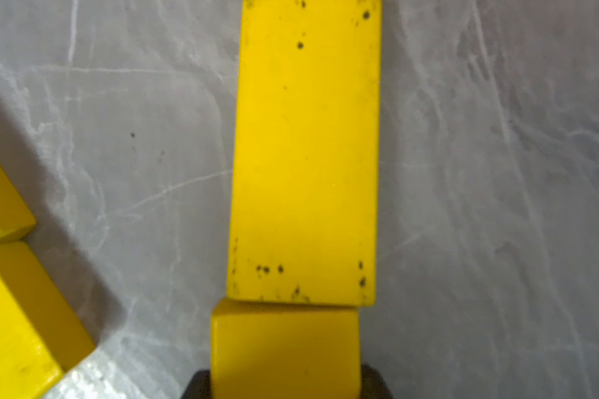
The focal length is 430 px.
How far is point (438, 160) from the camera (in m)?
0.105
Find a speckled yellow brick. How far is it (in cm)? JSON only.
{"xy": [305, 145], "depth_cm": 9.1}
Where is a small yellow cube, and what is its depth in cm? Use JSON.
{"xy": [286, 373], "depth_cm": 8.7}
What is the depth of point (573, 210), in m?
0.103
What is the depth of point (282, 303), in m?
0.092
